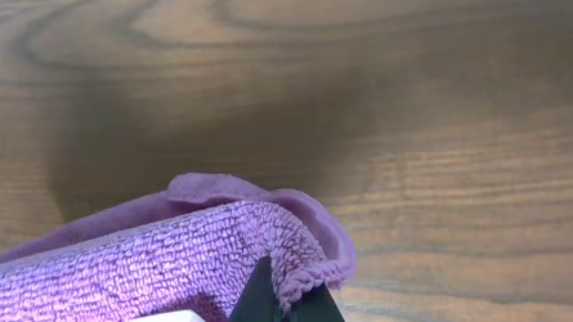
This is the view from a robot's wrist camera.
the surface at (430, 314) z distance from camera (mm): 258
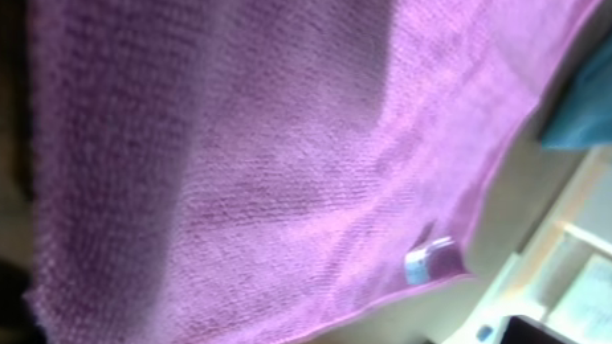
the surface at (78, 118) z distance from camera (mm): 64
